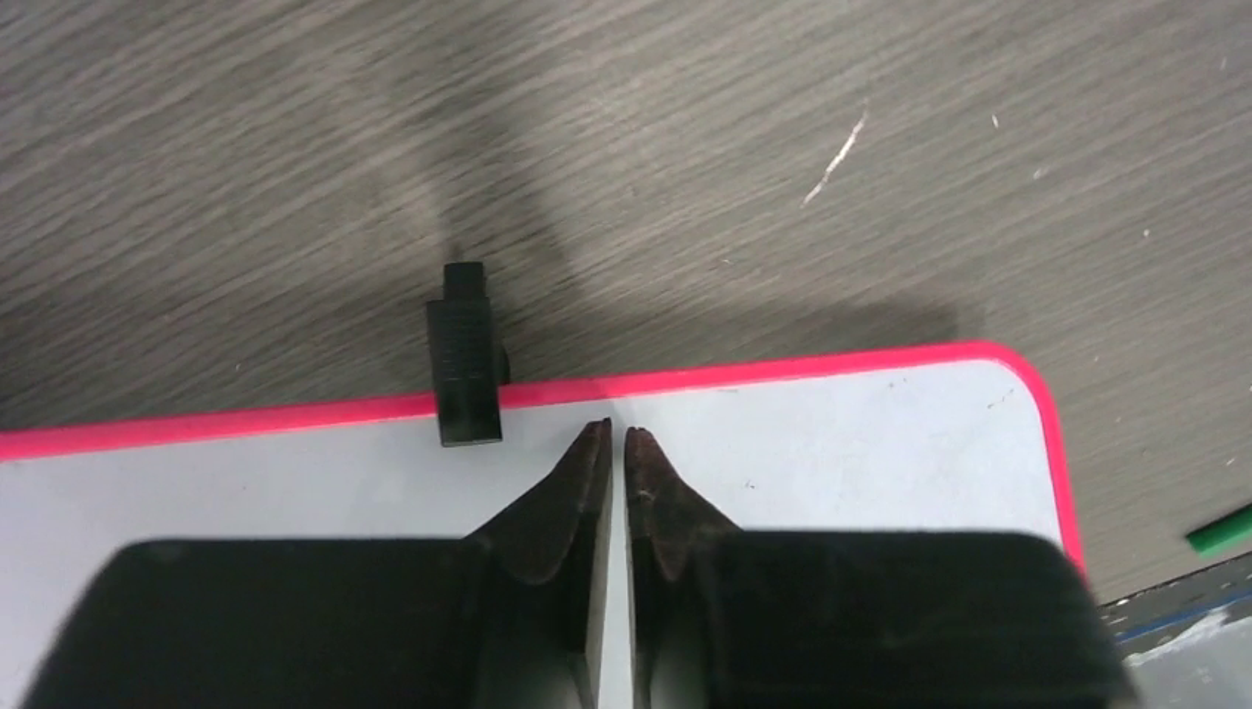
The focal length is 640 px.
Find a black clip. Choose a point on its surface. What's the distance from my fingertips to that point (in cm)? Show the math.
Where the fingertips would meet: pixel (614, 435), depth ≈ 14.9 cm
Black clip: pixel (467, 353), depth ≈ 12.8 cm
Ahead = object depth - fingertip depth = 12.8 - 14.9 = -2.1 cm
Right of the fingertips ≈ -2.9 cm
Down from the fingertips ≈ -1.9 cm
Straight-line distance = sqrt(ahead^2 + right^2 + down^2) = sqrt((-2.1)^2 + (-2.9)^2 + (-1.9)^2) = 4.1 cm
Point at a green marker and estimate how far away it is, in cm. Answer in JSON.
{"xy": [1211, 545], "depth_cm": 33.9}
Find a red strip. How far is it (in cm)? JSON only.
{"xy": [145, 432], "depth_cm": 13.7}
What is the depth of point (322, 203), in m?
0.137
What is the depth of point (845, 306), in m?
0.187
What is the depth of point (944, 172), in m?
0.163
